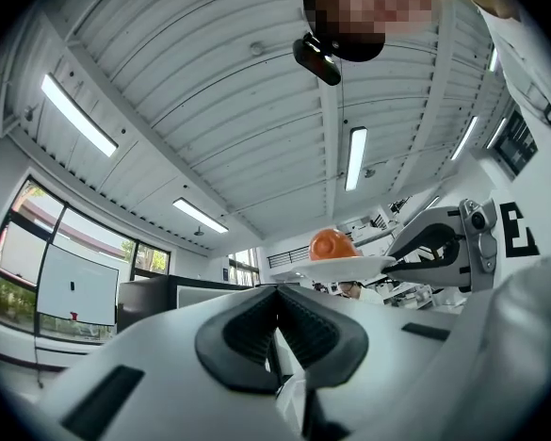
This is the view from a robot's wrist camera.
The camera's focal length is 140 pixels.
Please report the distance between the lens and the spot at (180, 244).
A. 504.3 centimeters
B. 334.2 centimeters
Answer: B
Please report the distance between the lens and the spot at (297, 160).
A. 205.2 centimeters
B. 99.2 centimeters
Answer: A
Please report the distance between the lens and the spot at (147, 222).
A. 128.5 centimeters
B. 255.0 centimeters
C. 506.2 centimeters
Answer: B
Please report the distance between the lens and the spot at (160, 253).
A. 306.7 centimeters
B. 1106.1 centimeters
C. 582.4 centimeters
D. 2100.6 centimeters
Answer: A
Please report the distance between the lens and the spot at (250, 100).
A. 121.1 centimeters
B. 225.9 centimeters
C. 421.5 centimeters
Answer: A
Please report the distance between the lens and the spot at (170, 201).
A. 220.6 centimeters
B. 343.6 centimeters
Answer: A
